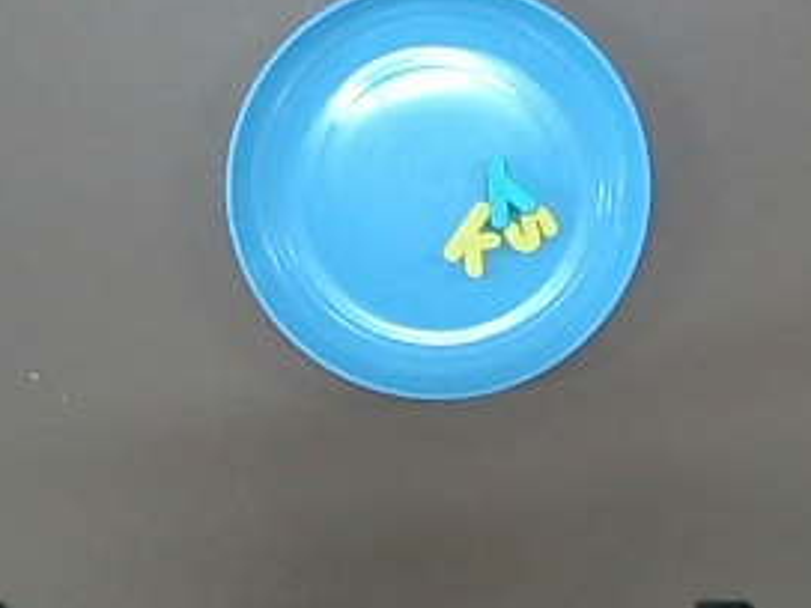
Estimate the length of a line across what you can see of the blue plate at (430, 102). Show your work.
Physical size ≈ 19.6 cm
Opposite edges: (228, 187), (648, 187)
Size in pixels = 648 − 228 = 420 px
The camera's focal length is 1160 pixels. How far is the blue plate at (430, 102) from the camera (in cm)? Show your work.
Distance = focal length × physical size / size in pixels = 1160 × 19.6 / 420 = 54.1 cm
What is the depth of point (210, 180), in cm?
56.3
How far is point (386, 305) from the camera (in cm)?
55.7
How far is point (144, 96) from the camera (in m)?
0.561
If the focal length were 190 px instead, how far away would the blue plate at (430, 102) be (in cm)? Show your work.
Distance = focal length × physical size / size in pixels = 190 × 19.6 / 420 = 8.9 cm
